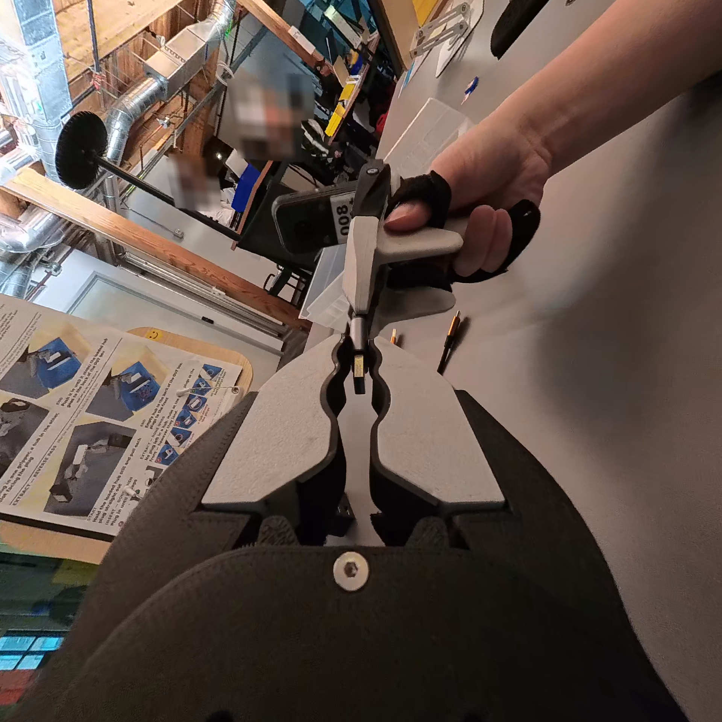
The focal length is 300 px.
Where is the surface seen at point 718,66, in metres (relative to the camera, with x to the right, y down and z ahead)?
(0.211, -0.174, 0.179)

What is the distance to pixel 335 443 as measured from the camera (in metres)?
0.08

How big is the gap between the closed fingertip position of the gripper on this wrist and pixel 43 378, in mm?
572

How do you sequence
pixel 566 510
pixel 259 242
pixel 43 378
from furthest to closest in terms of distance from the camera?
pixel 259 242
pixel 43 378
pixel 566 510

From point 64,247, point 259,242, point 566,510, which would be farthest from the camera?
point 64,247

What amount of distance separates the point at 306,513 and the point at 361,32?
372.3cm

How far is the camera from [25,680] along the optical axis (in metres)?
3.08

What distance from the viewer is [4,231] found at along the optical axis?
235.9cm

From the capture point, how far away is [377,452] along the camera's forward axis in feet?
0.25

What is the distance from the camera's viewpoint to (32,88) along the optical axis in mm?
2060

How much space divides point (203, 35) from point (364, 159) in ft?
9.21

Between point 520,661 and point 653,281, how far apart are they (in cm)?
22.5

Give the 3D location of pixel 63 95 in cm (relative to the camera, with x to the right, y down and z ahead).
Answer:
(-226.8, -202.4, 231.1)

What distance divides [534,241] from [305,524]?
0.34m

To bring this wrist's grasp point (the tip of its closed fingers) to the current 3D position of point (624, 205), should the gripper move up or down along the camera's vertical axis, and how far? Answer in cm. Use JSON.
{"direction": "up", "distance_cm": 10.2}

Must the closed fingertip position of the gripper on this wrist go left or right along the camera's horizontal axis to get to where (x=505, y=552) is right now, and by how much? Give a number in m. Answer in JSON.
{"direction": "right", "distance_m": 0.027}

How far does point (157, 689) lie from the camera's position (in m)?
0.04

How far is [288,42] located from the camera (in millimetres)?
4870

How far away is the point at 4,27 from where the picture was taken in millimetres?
1816

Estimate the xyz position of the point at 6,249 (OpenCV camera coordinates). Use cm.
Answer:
(-278.9, -88.1, 238.6)

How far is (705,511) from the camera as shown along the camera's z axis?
128mm

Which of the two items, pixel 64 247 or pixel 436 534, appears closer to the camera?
pixel 436 534

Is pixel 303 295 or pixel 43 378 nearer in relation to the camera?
pixel 43 378

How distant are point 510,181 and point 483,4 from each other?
108.0cm

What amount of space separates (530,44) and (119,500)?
0.88 meters

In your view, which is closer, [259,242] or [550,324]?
[550,324]

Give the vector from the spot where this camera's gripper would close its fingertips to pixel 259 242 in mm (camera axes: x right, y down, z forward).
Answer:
(-353, -401, 908)
